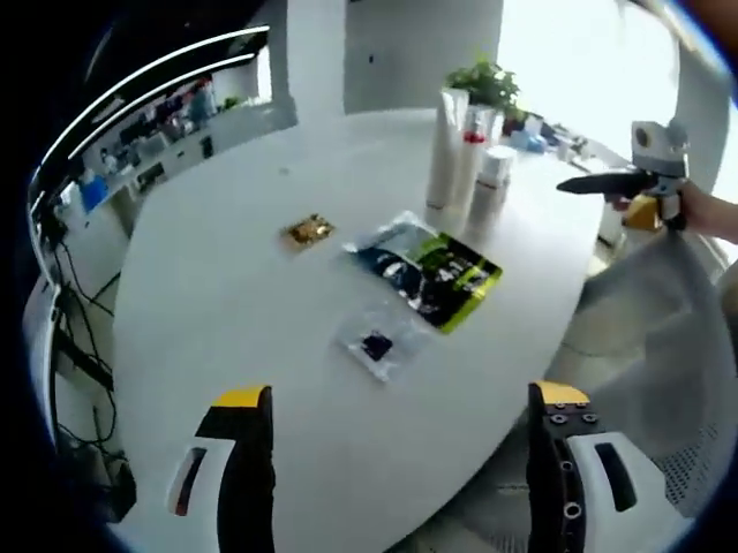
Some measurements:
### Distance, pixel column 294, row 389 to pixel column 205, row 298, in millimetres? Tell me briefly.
Best guess: 170 mm.

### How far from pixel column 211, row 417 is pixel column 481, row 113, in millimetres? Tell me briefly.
roughly 374 mm

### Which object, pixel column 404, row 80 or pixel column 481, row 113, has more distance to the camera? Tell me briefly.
Pixel column 404, row 80.

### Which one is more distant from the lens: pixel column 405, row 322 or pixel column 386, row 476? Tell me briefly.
Pixel column 405, row 322.

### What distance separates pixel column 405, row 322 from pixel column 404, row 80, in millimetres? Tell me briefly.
approx 2992 mm

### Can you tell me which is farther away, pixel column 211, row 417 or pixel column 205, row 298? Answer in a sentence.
My answer is pixel column 205, row 298.

